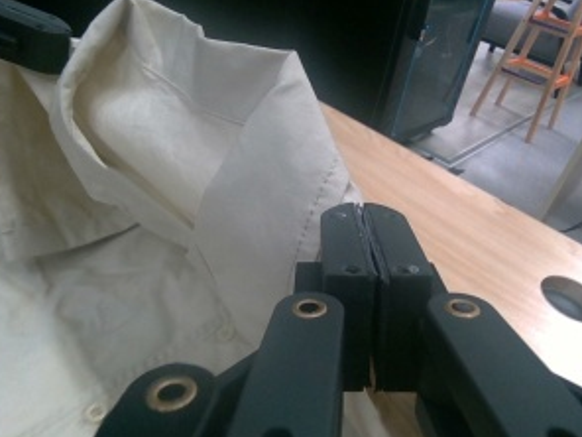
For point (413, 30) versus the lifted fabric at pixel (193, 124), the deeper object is point (413, 30).
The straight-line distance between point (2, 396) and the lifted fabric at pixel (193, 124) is 167 mm.
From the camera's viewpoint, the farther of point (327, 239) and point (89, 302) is point (89, 302).
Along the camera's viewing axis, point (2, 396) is 223 mm out.
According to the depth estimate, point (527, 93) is 2716 mm from the camera.
